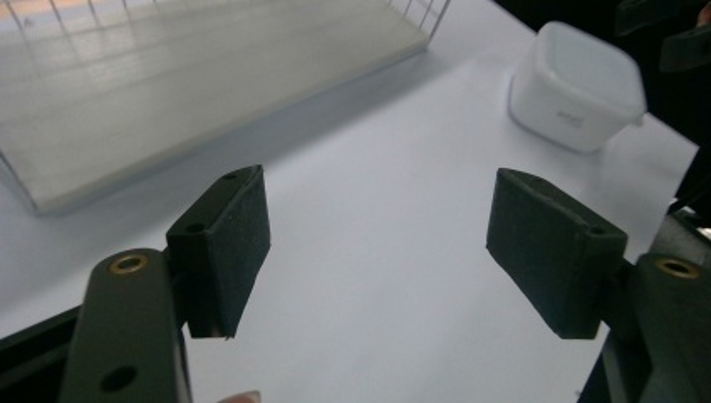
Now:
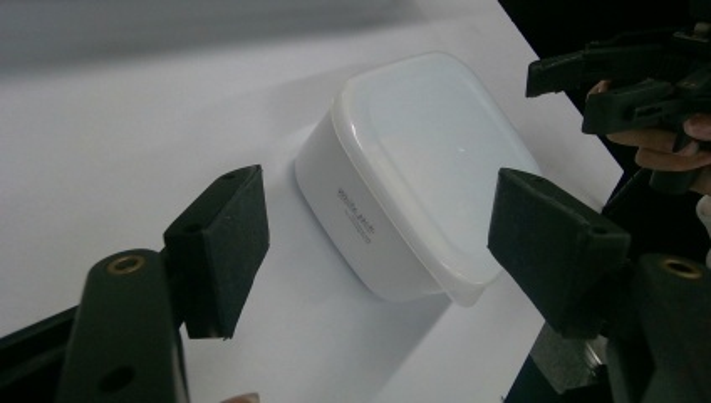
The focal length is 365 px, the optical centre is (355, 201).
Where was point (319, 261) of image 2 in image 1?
[393, 299]
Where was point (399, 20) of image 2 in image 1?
[426, 79]
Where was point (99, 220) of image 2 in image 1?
hidden
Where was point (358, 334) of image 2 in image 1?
[433, 352]
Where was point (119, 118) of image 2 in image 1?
hidden
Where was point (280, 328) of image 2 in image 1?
[372, 354]
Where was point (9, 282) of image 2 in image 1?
[205, 345]
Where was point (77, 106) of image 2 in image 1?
hidden
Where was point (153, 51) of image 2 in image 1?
hidden
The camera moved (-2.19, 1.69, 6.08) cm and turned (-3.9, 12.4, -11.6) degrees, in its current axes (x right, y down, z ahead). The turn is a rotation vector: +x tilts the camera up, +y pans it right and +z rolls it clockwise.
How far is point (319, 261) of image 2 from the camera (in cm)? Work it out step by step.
Same point in image 1: (393, 299)
Lens distortion: small
Without the rotation = (393, 299) rotated by (3.9, -12.4, 11.6) degrees = (296, 271)
Parallax in x = 296 - 319 = -23 px
Pixels from centre = 296 - 355 = -59 px
Depth = (focal length * move right - pixels from centre * move ahead) / parallax = (365 * (-2.19) - (-59) * 6.08) / (-23) = (-799.35 - (-358.72)) / (-23) = -440.63 / (-23) = 19.2 cm
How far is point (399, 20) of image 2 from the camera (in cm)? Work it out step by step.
Same point in image 1: (426, 79)
Lens distortion: small
Without the rotation = (426, 79) rotated by (3.9, -12.4, 11.6) degrees = (373, 63)
Parallax in y = 63 - 20 = 43 px
Pixels from centre = 63 - 201 = -138 px
Depth = (focal length * move down - pixels from centre * move ahead) / parallax = (365 * 1.69 - (-138) * 6.08) / 43 = (616.85 - (-839.04)) / 43 = 1455.89 / 43 = 33.9 cm
